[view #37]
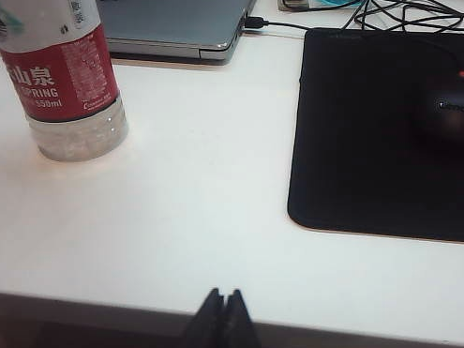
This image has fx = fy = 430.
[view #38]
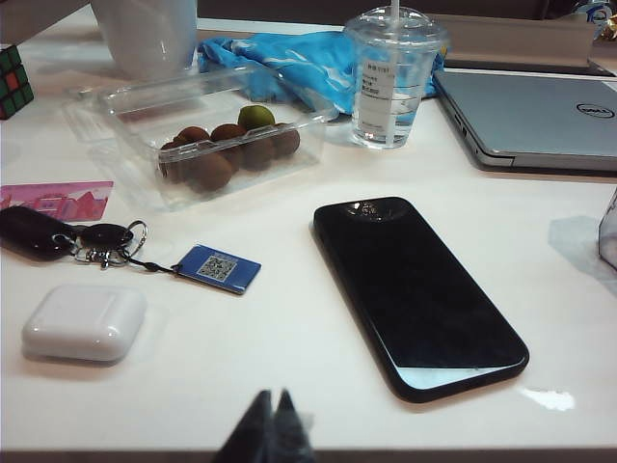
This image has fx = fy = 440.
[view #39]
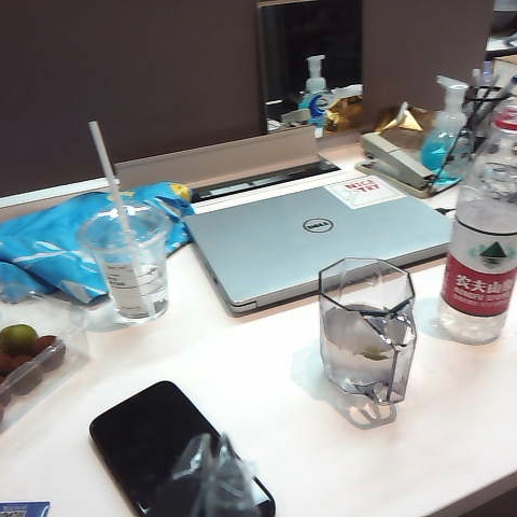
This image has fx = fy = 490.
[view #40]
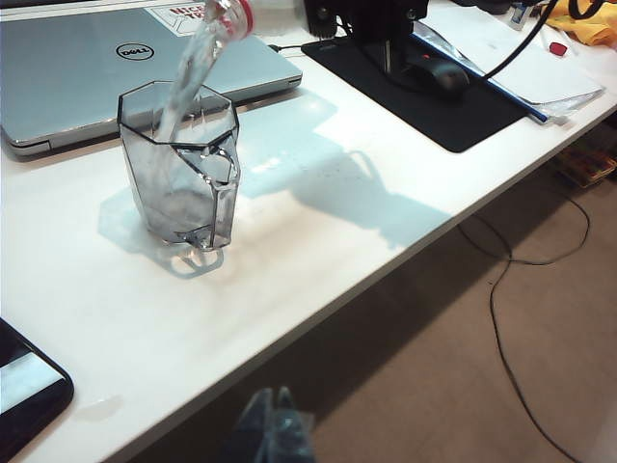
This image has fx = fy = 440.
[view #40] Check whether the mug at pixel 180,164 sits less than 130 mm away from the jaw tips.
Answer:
no
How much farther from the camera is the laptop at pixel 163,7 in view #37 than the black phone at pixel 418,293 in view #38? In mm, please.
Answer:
208 mm
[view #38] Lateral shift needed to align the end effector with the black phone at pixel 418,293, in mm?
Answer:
right: 70 mm
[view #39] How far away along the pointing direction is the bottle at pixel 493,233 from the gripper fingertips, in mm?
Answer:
315 mm
